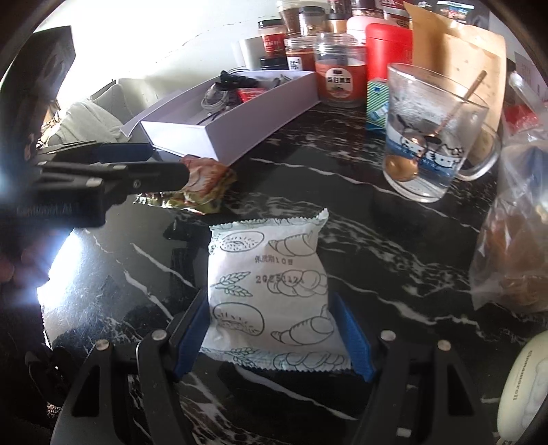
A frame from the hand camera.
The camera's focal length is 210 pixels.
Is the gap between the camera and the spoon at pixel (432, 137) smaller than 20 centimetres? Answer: yes
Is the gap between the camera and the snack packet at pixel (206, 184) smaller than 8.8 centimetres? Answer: no
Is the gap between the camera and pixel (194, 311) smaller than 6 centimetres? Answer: no
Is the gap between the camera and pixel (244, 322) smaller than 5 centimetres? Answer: no
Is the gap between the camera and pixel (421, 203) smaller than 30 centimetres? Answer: yes
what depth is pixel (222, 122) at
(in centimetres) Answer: approximately 19.6 centimetres
